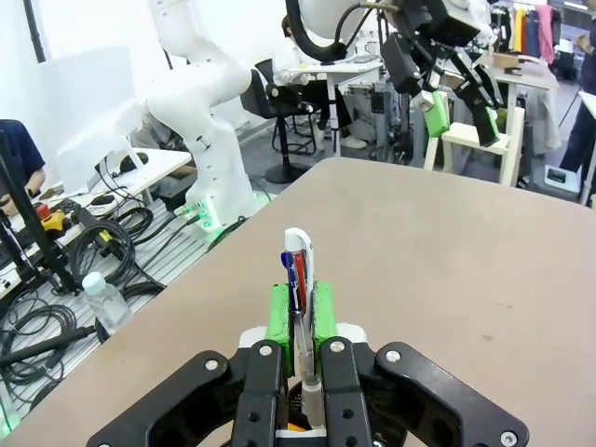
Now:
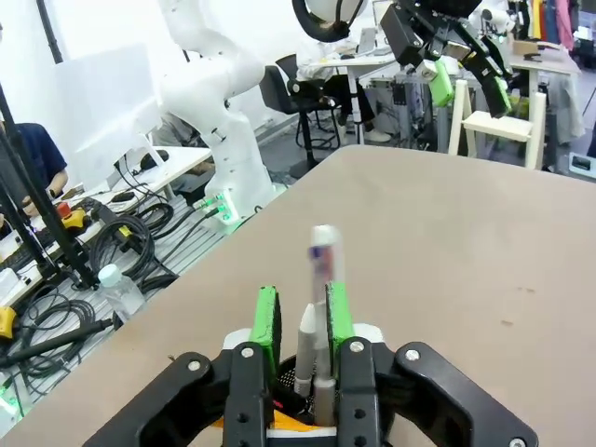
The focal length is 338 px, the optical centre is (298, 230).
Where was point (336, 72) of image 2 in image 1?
[314, 77]
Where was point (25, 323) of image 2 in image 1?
[5, 327]
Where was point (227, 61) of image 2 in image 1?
[215, 70]
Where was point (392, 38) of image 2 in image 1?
[392, 68]
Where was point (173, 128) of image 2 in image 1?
[152, 130]
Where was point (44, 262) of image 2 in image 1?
[23, 264]
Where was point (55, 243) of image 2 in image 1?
[34, 245]
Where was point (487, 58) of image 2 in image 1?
[479, 88]
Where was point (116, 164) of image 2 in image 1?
[97, 166]
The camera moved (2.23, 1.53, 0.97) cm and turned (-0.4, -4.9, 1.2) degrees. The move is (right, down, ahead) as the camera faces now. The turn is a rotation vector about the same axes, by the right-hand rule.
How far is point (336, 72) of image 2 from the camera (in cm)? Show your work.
Match in image 1: (314, 77)
Lens distortion: too large to triangulate
Depth by eye ≈ 247.4 cm
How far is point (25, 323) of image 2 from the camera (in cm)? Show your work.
Match in image 1: (5, 327)
Lens distortion: too large to triangulate
Depth by eye ≈ 60.8 cm
